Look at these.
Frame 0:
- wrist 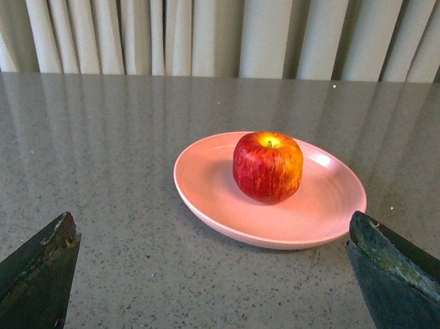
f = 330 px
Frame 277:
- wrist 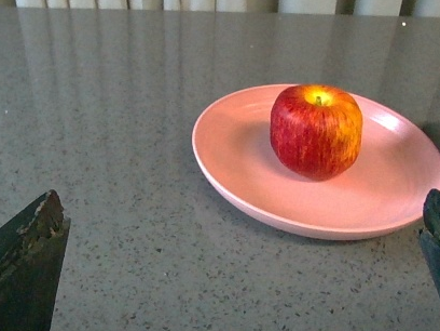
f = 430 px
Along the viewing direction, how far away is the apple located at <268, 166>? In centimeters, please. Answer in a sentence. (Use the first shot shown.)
In camera coordinates, the apple located at <268, 166> has a depth of 30 cm.
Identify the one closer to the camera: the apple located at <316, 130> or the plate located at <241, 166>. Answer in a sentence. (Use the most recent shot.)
Of the apple located at <316, 130> and the plate located at <241, 166>, the one in front from the camera's view is the apple.
